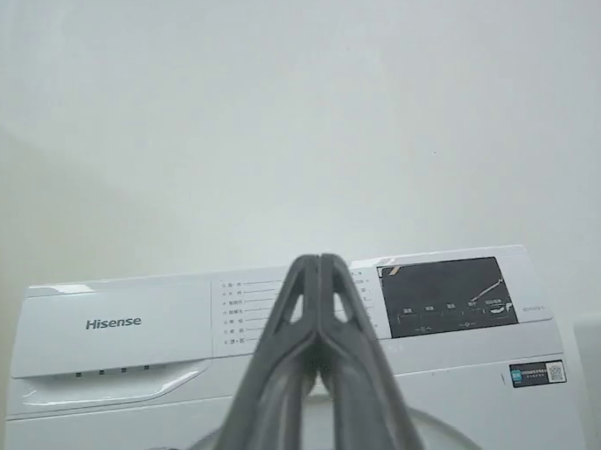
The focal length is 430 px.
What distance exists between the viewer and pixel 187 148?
1.022 metres

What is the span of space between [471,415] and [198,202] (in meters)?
0.732

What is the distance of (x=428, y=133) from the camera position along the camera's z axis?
3.355 ft

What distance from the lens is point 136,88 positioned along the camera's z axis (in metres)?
1.063

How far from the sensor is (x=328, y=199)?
3.235 ft

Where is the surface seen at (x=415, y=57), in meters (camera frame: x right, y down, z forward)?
(0.285, -0.422, 1.072)

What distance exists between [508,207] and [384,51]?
490 mm

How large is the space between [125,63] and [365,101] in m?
0.594

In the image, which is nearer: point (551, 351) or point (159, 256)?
point (551, 351)

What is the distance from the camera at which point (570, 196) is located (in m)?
0.978

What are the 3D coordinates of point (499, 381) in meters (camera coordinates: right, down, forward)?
(0.222, 0.176, 0.460)

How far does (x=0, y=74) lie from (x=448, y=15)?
3.703 feet

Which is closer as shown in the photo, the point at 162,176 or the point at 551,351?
the point at 551,351

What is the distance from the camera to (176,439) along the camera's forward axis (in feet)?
1.432

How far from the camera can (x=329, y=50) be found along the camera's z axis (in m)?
1.077

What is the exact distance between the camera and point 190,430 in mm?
439

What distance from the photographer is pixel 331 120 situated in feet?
3.395

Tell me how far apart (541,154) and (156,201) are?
3.008 feet

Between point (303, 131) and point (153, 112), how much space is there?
35.8 centimetres

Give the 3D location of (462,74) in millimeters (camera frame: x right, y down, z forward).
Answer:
(402, -377, 1059)
